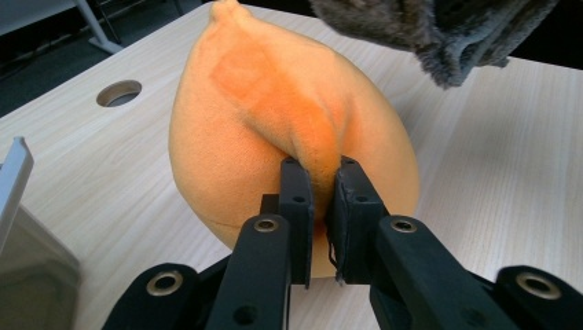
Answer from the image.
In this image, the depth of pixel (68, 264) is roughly 18.3 centimetres.
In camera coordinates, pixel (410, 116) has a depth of 27.3 centimetres.
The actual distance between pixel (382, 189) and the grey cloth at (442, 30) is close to 10.3 centimetres.
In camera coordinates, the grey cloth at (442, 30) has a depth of 16.1 centimetres.
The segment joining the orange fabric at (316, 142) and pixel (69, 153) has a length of 27.9 centimetres.
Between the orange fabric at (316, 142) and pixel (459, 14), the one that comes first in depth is the orange fabric at (316, 142).
